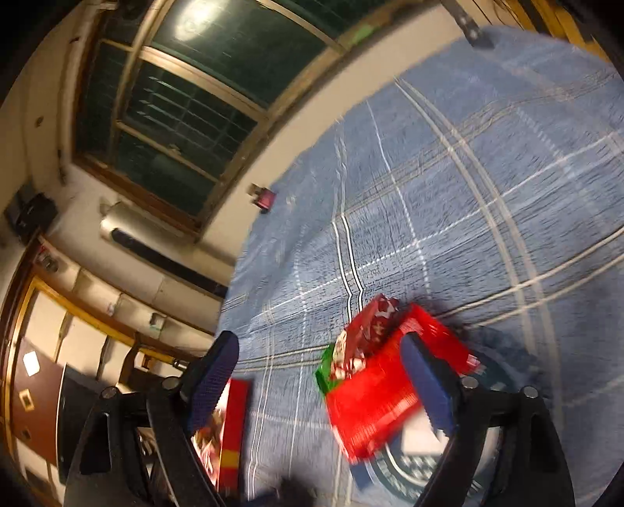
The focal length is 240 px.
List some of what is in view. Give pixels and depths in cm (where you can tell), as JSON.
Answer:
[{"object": "red packet", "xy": [374, 397], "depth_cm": 14.1}, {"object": "window", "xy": [187, 97]}]

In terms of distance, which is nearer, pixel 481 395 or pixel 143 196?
pixel 481 395

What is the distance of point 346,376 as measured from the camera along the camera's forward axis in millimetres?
172

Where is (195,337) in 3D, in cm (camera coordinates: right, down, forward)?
(-114.2, 64.6, 196.3)

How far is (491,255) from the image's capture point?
0.143 m

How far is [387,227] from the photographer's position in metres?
0.231

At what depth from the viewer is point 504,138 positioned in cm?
13.9

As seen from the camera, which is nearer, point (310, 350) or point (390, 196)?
point (390, 196)

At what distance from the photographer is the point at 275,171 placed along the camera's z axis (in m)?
1.449

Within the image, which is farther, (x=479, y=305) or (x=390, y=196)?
(x=390, y=196)

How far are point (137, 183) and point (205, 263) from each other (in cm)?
107.4

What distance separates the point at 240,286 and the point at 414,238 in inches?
17.26

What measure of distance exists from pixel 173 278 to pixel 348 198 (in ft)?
6.818

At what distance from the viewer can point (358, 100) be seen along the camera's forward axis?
3.290 feet

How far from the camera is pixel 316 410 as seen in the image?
211mm

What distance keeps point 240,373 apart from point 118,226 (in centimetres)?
195.8

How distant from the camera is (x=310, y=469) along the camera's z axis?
0.174 metres

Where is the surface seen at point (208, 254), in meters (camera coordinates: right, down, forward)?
(-1.099, -0.145, 2.227)
